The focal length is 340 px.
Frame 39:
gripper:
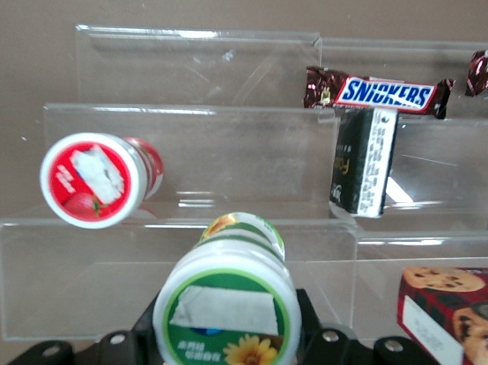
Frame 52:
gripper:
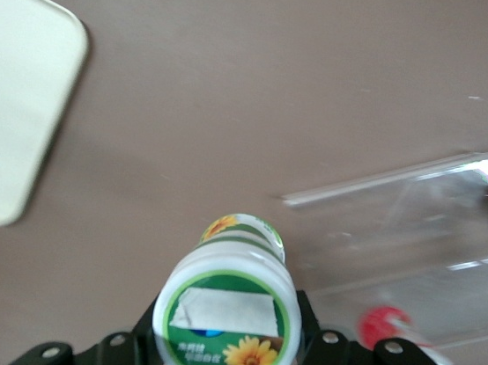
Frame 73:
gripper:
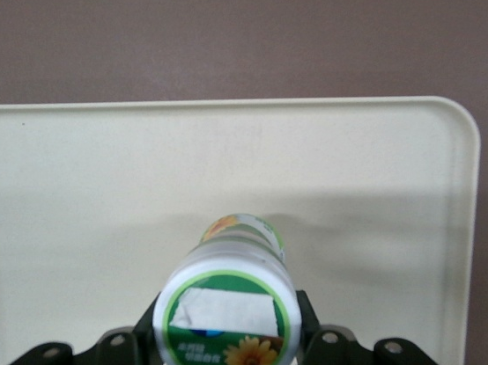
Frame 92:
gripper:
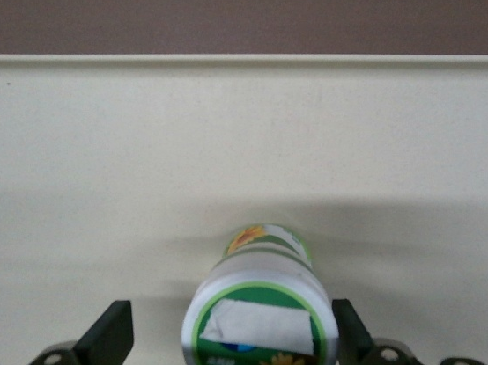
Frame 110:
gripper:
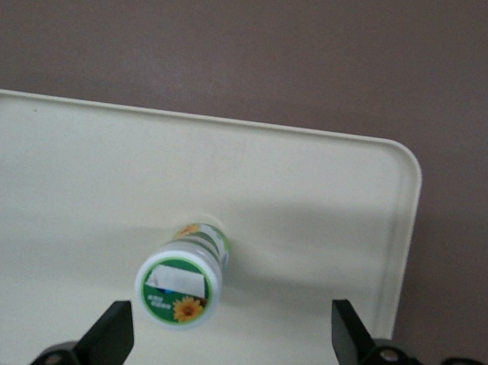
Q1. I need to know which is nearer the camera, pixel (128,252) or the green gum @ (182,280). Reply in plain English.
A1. The green gum @ (182,280) sits closer.

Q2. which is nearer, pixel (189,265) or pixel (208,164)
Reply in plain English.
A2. Looks like pixel (189,265).

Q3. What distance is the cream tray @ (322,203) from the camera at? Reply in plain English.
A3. The cream tray @ (322,203) sits about 29.2 cm away.

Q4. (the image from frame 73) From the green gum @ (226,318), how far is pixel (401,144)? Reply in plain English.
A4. 18.6 cm

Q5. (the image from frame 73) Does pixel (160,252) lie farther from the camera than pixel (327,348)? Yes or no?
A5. yes

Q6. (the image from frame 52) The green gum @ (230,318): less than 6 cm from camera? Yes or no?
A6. no

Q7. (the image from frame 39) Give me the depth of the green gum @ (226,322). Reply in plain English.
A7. Maybe 12.0 cm.

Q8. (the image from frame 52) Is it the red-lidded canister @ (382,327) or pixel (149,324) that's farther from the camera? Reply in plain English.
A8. The red-lidded canister @ (382,327) lies farther out.

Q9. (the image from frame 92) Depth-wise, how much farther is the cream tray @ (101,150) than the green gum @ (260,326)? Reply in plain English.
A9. The gap is 8.9 cm.

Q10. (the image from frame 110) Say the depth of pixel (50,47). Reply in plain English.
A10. Close to 29.1 cm.

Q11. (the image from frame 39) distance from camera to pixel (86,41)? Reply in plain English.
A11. 34.5 cm.

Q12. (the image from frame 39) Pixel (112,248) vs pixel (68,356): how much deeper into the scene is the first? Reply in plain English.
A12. Estimated 26.0 cm.

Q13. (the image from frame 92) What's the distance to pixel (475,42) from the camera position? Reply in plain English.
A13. Approximately 18.0 cm.

